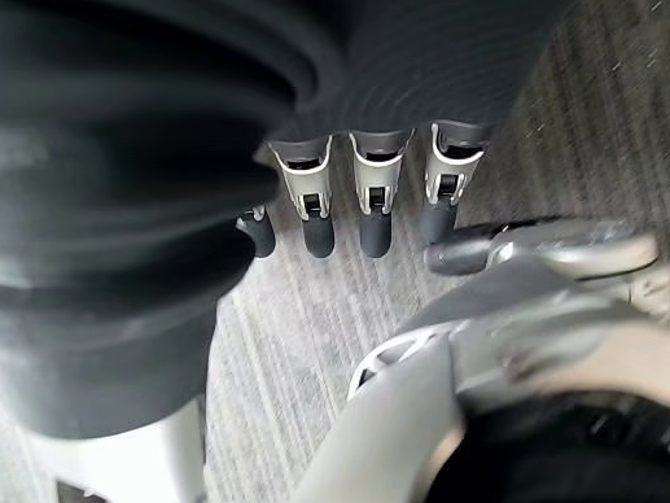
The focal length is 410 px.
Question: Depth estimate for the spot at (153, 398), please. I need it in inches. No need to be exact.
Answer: The z-distance from the camera to the spot at (153, 398) is 6 inches.

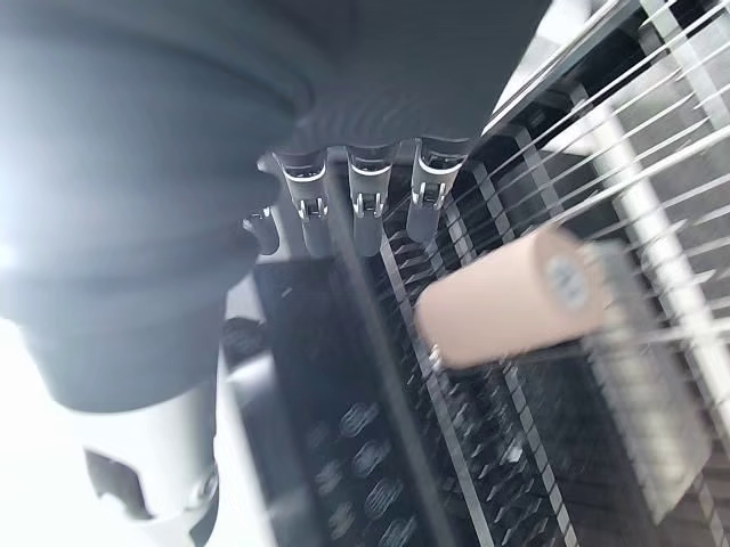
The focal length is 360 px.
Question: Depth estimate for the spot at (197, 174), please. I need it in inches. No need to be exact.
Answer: The z-distance from the camera to the spot at (197, 174) is 2 inches.

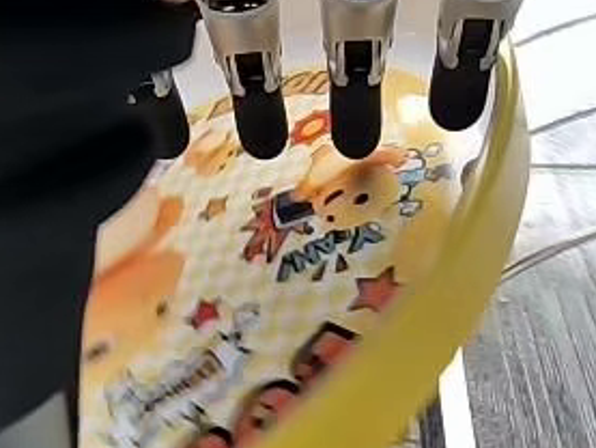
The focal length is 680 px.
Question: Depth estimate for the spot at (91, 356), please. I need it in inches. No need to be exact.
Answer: The z-distance from the camera to the spot at (91, 356) is 8 inches.

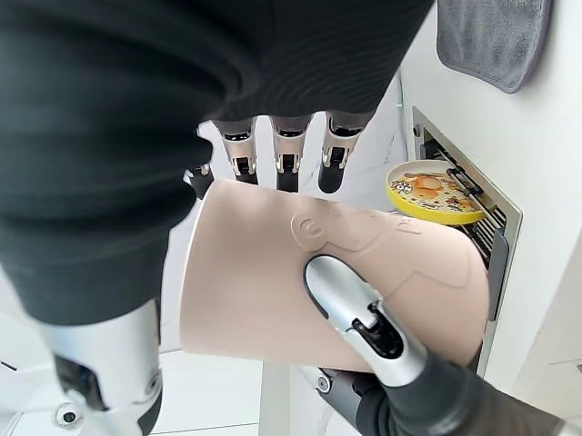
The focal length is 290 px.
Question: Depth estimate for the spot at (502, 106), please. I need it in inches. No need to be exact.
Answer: The z-distance from the camera to the spot at (502, 106) is 14 inches.

